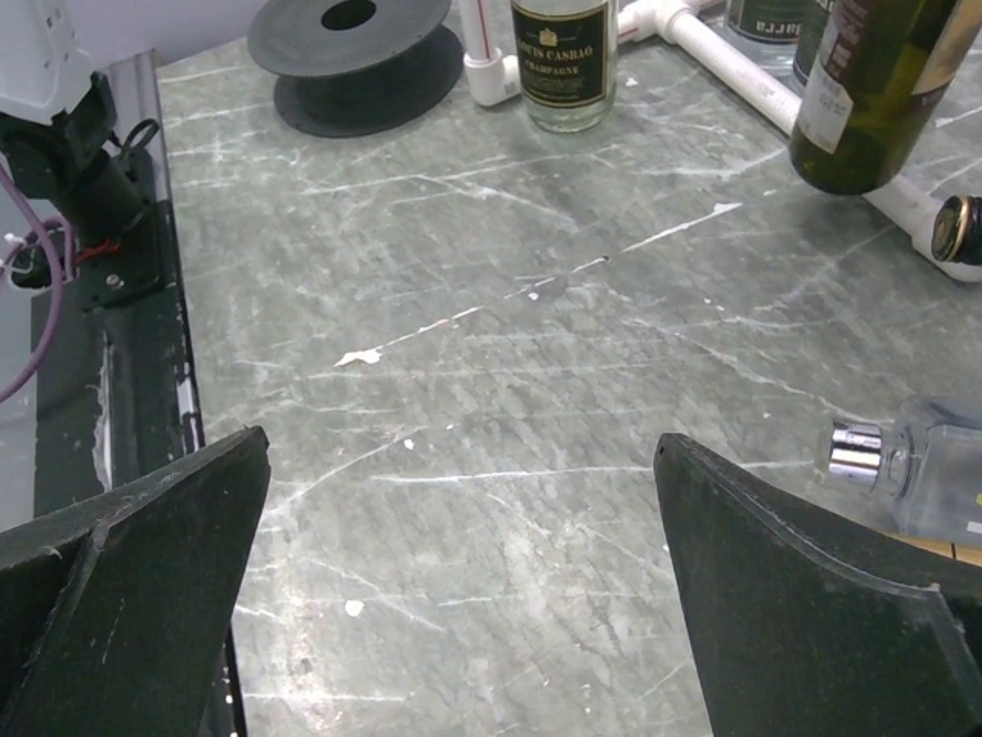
[request] The dark green wine bottle at (898, 42) sits toward which compass direction, west or east, if this photo was taken with the camera level and looking north?
[reply] East.
[request] Are both of these false from the camera's view: 'the dark green wine bottle at (898, 42) is right of the gripper' and 'the gripper is left of the dark green wine bottle at (898, 42)'?
[reply] No.
